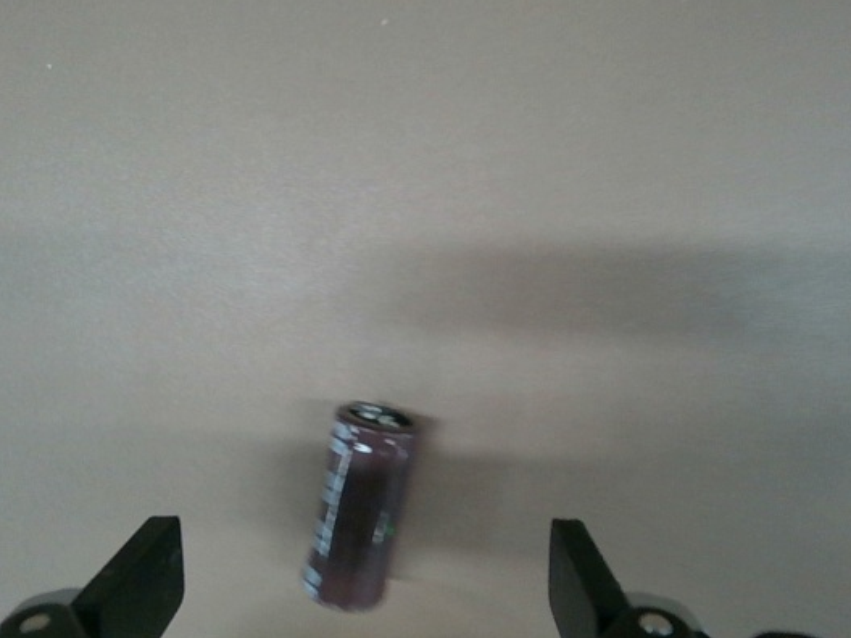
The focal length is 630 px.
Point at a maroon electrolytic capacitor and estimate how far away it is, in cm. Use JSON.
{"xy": [373, 437], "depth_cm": 19.7}
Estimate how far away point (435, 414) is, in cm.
22.1
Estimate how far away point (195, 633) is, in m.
0.235
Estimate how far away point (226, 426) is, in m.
0.229
